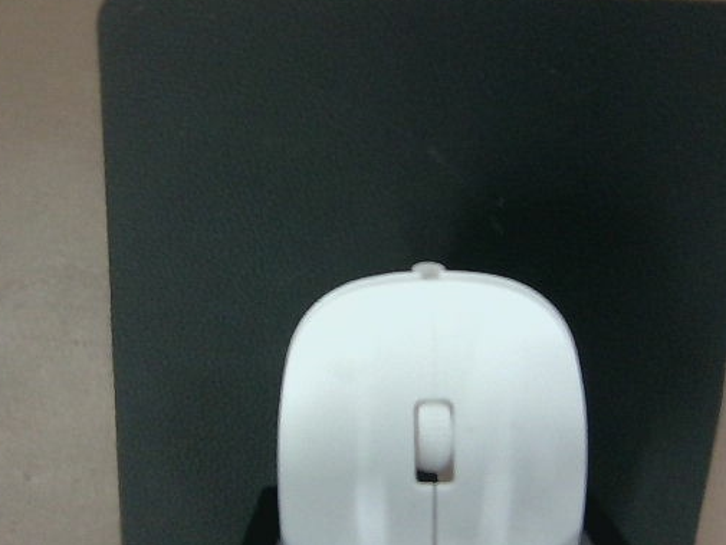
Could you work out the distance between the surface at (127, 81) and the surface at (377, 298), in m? Best guess: 0.091 m.
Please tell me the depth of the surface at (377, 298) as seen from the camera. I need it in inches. About 5.0 in from the camera.
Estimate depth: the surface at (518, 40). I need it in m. About 0.160 m.
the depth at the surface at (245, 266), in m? About 0.175 m from the camera.
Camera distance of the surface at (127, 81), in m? I'd say 0.167 m.
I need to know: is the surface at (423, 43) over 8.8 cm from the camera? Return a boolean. true
